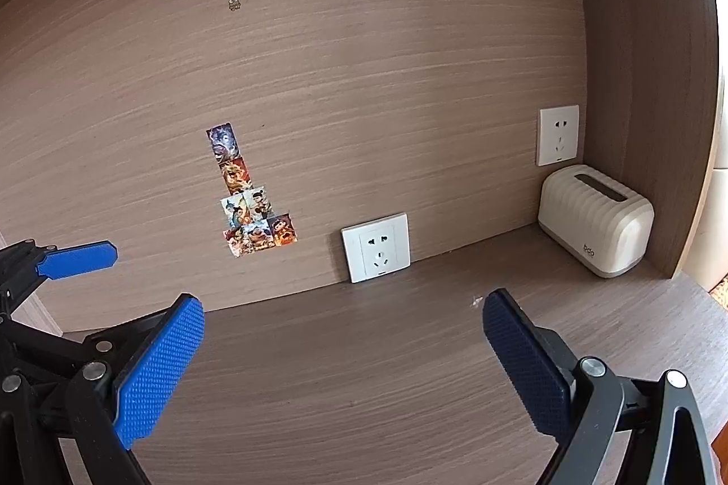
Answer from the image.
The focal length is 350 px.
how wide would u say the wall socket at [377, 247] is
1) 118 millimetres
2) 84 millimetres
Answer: 2
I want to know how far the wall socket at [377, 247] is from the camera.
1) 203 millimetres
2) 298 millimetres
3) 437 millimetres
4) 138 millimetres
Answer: 3
